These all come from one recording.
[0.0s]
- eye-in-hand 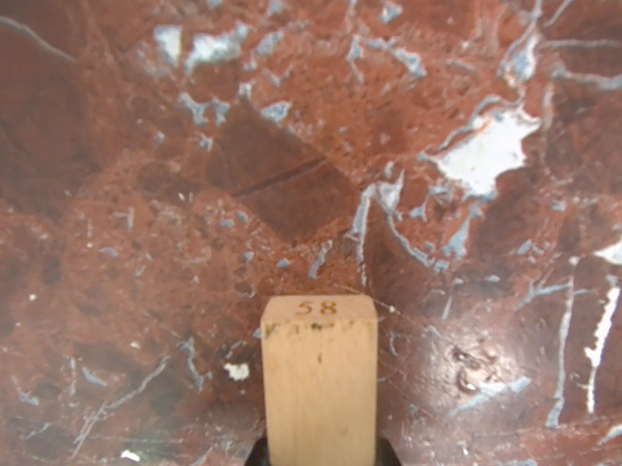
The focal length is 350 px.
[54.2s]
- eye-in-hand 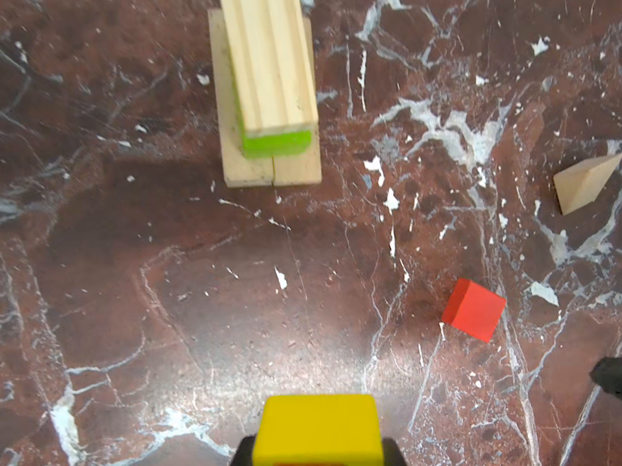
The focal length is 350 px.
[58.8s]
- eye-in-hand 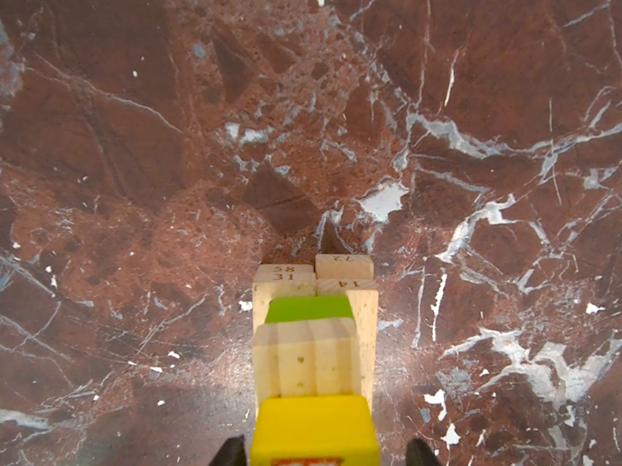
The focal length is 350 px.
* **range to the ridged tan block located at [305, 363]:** 9.3 cm.
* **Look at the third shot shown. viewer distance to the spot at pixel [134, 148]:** 15.7 cm.
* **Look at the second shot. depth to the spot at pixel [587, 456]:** 25.8 cm.
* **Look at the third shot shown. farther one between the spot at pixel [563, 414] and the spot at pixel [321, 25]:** The spot at pixel [563, 414].
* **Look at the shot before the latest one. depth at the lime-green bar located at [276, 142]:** 15.4 cm.
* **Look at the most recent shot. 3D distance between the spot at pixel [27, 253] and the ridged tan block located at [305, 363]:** 14.5 cm.
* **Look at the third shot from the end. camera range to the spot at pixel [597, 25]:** 7.1 cm.
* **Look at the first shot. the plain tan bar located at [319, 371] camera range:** 7.5 cm.
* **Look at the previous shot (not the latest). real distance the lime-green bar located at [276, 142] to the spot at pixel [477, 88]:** 15.7 cm.
